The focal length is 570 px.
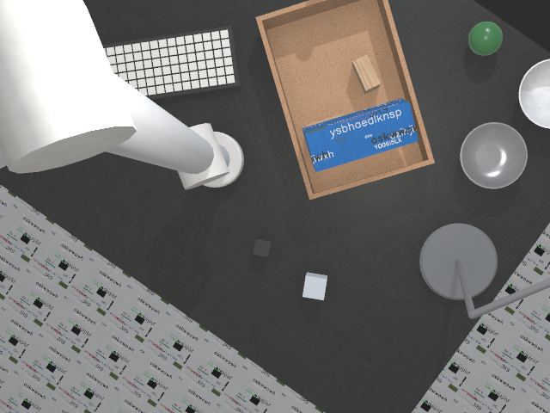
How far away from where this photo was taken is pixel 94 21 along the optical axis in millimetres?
1260

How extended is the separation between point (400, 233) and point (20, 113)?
947 millimetres

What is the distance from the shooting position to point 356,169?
121.0cm

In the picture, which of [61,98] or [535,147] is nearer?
[61,98]

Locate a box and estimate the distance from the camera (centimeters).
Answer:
(360, 134), 108.2 centimeters

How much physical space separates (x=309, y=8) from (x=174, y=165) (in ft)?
1.740

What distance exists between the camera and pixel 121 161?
1268 millimetres

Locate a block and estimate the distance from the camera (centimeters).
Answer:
(314,286), 118.8 centimeters

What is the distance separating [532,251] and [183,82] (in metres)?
1.206

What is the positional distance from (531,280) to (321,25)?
3.592 ft

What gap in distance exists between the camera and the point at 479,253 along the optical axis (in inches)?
46.25

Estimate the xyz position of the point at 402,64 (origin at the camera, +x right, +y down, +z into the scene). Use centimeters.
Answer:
(25.2, -28.1, 111.9)

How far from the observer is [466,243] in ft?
3.861

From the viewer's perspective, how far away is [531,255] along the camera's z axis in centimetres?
176.0

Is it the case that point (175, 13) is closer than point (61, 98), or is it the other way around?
point (61, 98)

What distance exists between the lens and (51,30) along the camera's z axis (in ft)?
1.243

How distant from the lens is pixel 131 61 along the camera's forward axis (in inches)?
48.87

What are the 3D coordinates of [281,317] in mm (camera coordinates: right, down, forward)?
(14, 240, 1245)
